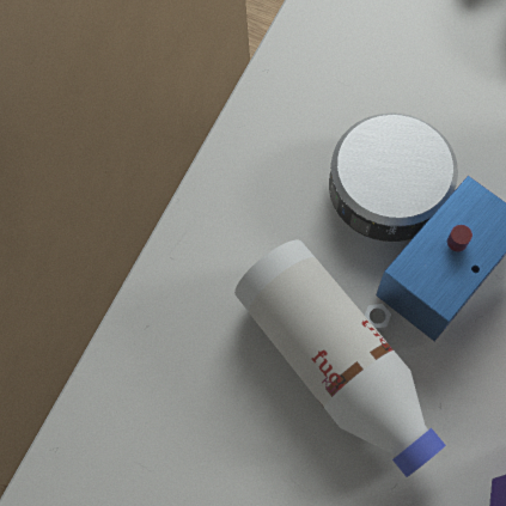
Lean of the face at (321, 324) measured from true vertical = 84°
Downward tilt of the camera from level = 68°
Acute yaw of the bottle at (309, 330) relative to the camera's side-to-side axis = 53°
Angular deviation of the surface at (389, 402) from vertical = 64°
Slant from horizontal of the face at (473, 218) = 0°
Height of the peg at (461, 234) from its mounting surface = 12 millimetres
